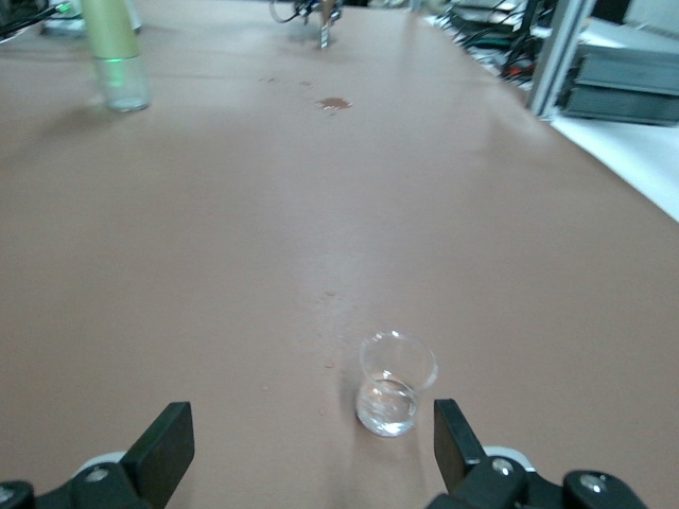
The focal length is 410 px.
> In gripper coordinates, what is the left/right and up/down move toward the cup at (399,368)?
right: 59 mm / down: 52 mm
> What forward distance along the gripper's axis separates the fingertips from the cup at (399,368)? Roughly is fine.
167 mm
